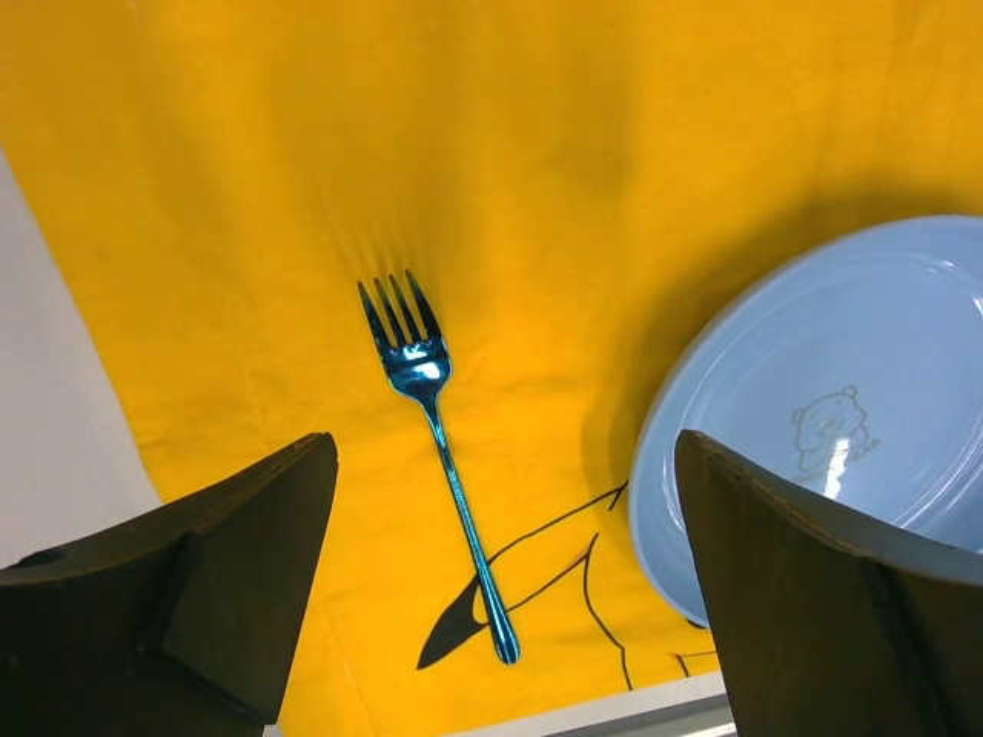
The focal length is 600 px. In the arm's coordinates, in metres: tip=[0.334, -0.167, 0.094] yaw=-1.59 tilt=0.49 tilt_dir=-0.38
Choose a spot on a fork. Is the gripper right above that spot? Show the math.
Fork: at (418, 361)
Going straight down, the gripper lands at: (466, 340)
Offset right in the image ≈ -0.018 m
Offset up in the image ≈ -0.006 m
Image right, in the arm's axes = (cos(yaw), sin(yaw)) = (cos(-1.59), sin(-1.59)) = (-0.019, -1.000)
Image up, in the arm's axes = (-sin(yaw), cos(yaw)) = (1.000, -0.019)
Move = offset right · image right + offset up · image up = -0.018 · (-0.019, -1.000) + (-0.006) · (1.000, -0.019) = (-0.006, 0.018) m
Goal = tip + move = (0.334, -0.167) + (-0.006, 0.018) = (0.328, -0.149) m
Length of the move = √((-0.006)² + 0.018²) = 0.019 m
Lined up (within 0.02 m)? 0.019 < 0.02, so yes
